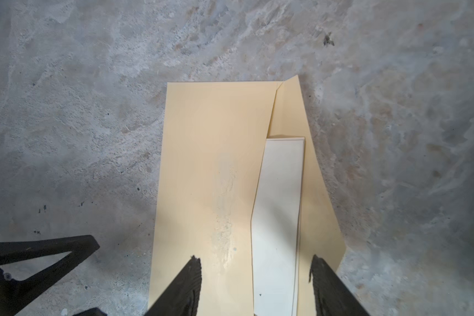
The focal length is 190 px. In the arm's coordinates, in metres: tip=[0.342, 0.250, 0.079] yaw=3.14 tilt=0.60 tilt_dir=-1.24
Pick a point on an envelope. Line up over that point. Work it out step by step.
Envelope: pixel (221, 118)
Going straight down, the gripper lands at: (268, 236)
Gap right in the image ≈ -0.041 m
Gap up in the image ≈ 0.093 m
Image right, in the arm's axes = (cos(yaw), sin(yaw)) = (cos(3.14), sin(3.14)) = (-1.000, 0.002)
Image up, in the arm's axes = (-sin(yaw), cos(yaw)) = (-0.002, -1.000)
Move = gap right · image right + gap up · image up = -0.041 · (-1.000, 0.002) + 0.093 · (-0.002, -1.000) = (0.041, -0.093) m
Goal = tip + move = (0.342, 0.250) + (0.041, -0.093) = (0.383, 0.157) m
Distance to move = √(0.041² + (-0.093)²) = 0.102 m
Already lined up (within 0.02 m)? 0.102 ≥ 0.02, so no
